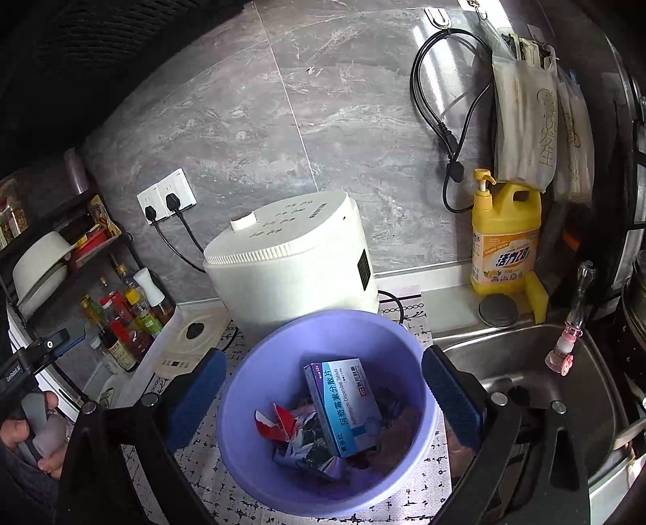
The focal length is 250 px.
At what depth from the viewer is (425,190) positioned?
398mm

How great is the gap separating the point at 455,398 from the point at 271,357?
21.5 centimetres

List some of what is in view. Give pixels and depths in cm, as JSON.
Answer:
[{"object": "blue-and-white medicine box", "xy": [343, 404], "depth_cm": 22.5}, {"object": "steel sink", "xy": [525, 364], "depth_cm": 35.6}, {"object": "purple plastic bucket", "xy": [258, 372], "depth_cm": 24.7}, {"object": "white air fryer", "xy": [290, 263], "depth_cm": 24.2}]

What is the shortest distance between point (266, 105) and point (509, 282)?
54.8 cm

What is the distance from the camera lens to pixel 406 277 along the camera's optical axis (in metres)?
0.492

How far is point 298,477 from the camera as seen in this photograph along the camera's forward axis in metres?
0.196

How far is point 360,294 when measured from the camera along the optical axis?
12.17 inches

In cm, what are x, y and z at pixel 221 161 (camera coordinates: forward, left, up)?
(41.5, 19.8, 22.4)

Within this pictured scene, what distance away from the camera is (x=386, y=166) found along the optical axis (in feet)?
1.267

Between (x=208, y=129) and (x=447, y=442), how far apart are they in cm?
65.0

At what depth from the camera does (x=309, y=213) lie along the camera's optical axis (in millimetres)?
296

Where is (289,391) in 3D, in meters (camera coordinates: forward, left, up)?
(0.279, 0.041, -0.140)

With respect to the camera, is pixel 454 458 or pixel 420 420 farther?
pixel 454 458

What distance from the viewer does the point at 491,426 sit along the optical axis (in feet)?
0.172

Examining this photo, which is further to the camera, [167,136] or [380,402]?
[167,136]

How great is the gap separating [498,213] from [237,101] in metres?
0.489

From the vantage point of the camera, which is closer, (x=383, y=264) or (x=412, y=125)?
(x=412, y=125)

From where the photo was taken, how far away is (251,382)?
0.783ft
